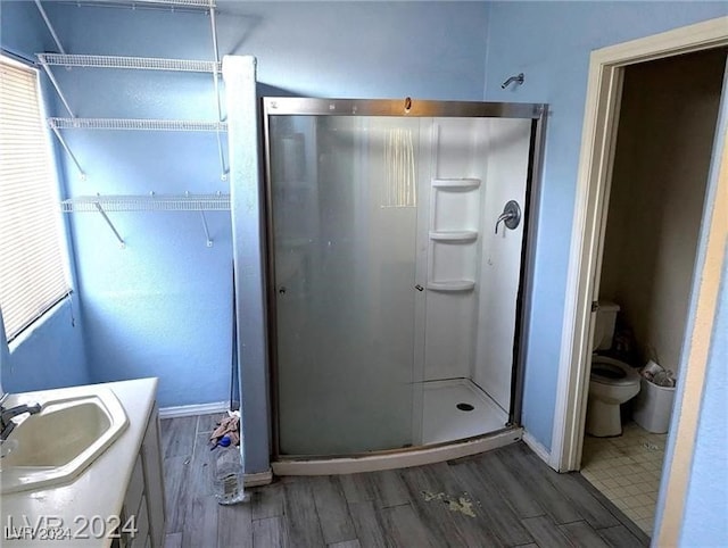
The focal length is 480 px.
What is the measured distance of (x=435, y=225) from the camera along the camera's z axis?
3307mm

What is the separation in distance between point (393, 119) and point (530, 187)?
0.85 m

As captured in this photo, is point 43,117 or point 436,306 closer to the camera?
point 43,117

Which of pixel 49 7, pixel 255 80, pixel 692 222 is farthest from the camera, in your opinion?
pixel 692 222

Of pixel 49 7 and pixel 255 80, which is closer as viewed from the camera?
pixel 255 80

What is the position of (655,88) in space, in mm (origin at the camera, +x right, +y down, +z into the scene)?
(1831, -1167, 3023)

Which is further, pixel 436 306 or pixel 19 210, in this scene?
pixel 436 306

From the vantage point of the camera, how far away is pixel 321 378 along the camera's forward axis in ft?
8.43

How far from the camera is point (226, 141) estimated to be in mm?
2766

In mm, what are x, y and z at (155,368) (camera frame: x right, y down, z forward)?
(-1292, 588, 2982)

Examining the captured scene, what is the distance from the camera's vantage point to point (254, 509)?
2.28 metres

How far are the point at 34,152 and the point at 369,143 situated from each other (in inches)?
65.4

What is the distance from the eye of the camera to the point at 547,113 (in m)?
2.50

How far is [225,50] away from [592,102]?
192 cm

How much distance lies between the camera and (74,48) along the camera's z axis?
8.25ft

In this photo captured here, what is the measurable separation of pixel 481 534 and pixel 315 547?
0.74 m

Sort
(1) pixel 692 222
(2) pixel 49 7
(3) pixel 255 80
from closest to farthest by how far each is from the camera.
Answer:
(3) pixel 255 80 < (2) pixel 49 7 < (1) pixel 692 222

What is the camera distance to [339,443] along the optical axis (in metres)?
2.62

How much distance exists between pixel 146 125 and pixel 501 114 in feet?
6.07

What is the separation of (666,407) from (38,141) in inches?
151

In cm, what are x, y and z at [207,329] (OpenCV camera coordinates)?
(-98, 34, 301)

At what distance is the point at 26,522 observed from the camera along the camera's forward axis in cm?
107

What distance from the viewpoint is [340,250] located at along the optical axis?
2.47 m
